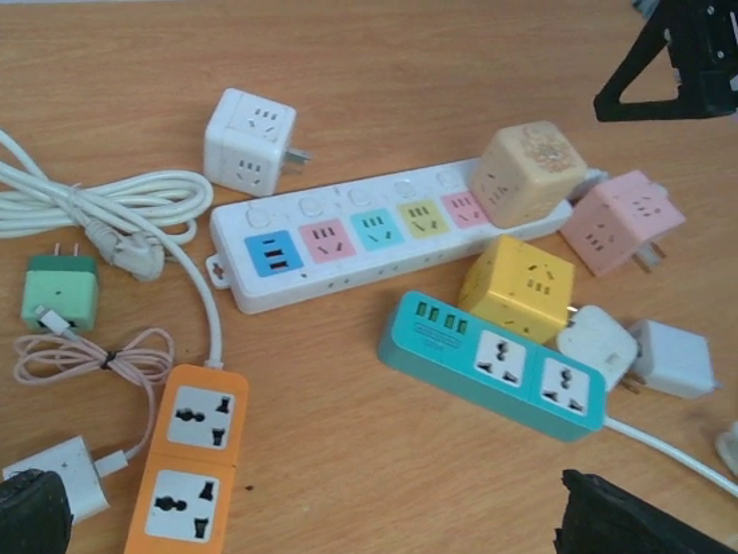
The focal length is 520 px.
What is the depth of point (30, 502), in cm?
8.3
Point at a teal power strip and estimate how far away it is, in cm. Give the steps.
Position in the image: (434, 341)
Opposite edges: (388, 322), (604, 415)
Size in pixels = sqrt((604 - 388)**2 + (415 - 322)**2) = 235 px
True size ~ 16.1 cm
Depth = focal length * true size / size in pixels = 520 * 16.1 / 235 = 35.6 cm
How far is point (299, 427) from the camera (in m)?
0.342
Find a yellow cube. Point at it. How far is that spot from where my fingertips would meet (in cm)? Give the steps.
Where the fingertips would meet: pixel (310, 501), depth ~ 9.5 cm
Yellow cube: pixel (517, 287), depth ~ 35.6 cm
Forward = object depth - fingertip depth = 35.6 - 9.5 = 26.1 cm
Right of the fingertips ~ 14.3 cm
Down from the fingertips ~ -5.4 cm
Distance = sqrt(forward**2 + right**2 + down**2) = sqrt(26.1**2 + 14.3**2 + (-5.4)**2) = 30.2 cm
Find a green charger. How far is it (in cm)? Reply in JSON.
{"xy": [60, 283], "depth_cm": 32.8}
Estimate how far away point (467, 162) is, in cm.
44.9
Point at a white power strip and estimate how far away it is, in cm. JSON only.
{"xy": [300, 246], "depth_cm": 37.4}
